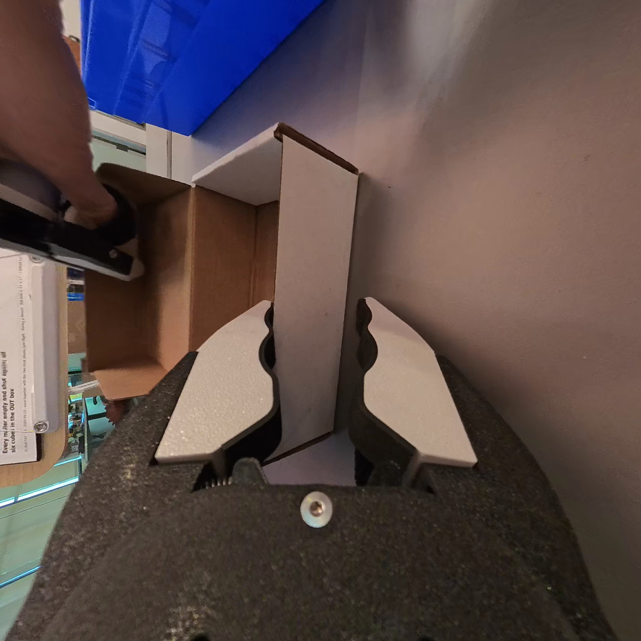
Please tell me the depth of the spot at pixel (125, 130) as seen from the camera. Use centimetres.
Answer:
Around 322.3 cm.
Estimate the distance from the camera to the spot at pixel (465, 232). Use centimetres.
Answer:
Around 10.9 cm.
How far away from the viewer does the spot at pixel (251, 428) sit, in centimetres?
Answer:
Around 6.7 cm.
